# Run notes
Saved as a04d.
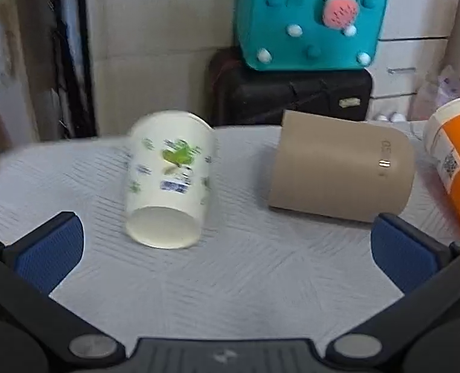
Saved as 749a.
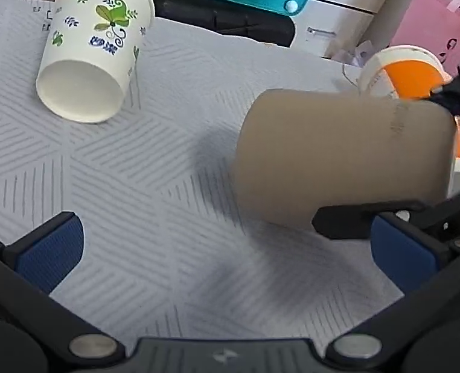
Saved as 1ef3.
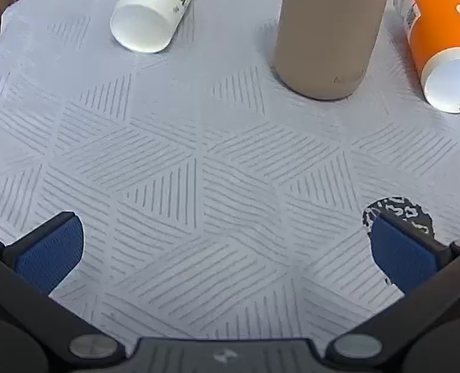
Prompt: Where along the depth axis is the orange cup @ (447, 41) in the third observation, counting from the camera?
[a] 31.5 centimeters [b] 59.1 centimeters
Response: a

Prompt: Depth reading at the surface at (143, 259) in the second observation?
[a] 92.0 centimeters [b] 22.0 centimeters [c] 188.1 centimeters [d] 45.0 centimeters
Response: b

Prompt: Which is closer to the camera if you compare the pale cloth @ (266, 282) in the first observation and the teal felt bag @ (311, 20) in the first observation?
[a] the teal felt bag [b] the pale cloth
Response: b

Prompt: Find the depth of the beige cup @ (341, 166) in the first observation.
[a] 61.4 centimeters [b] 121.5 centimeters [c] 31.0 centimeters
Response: c

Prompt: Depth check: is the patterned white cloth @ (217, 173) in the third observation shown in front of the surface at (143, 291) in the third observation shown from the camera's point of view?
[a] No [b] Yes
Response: a

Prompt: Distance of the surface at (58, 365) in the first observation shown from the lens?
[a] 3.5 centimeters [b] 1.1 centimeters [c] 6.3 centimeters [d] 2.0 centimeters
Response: c

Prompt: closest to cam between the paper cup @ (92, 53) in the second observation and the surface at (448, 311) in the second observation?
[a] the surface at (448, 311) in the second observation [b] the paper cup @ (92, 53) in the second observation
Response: a

